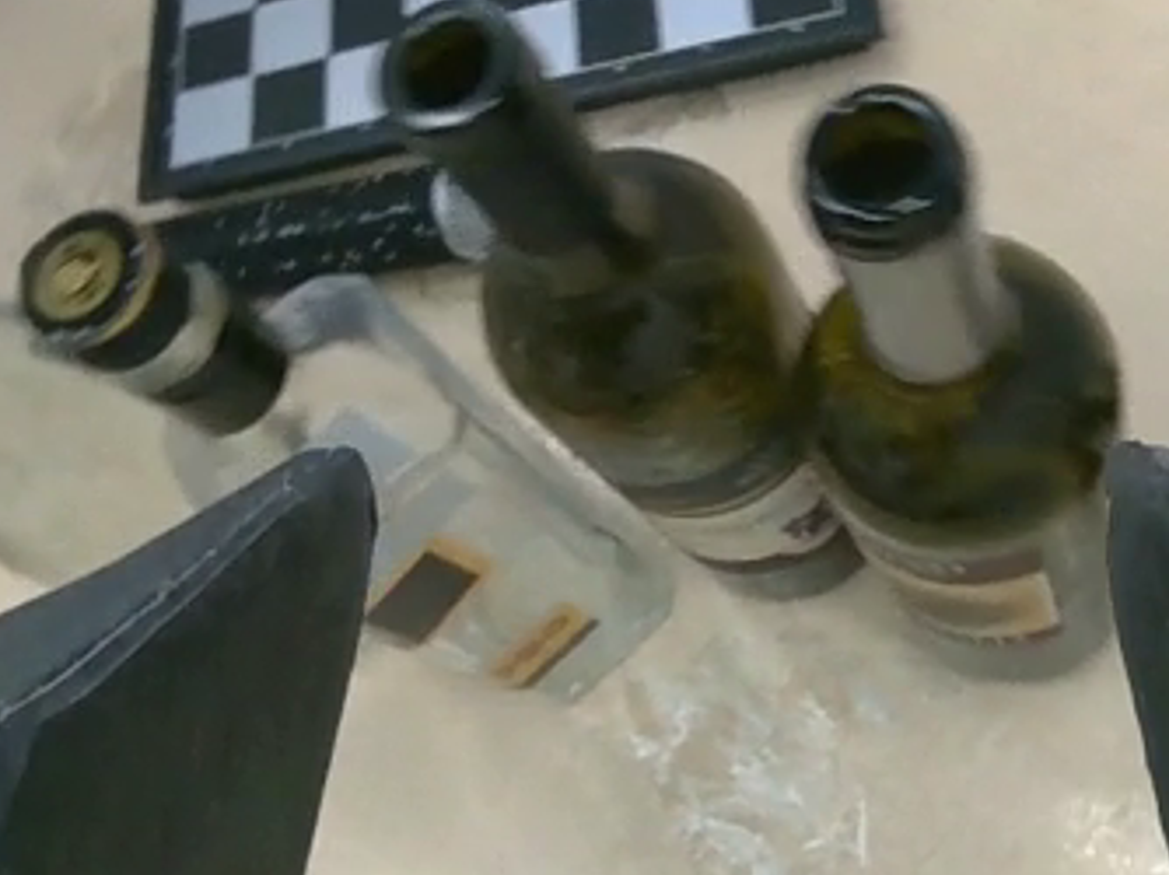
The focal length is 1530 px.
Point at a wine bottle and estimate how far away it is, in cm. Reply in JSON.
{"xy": [635, 299], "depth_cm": 33.8}
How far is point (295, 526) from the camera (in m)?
0.121
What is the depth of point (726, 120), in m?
0.602
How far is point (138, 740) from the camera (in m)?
0.092
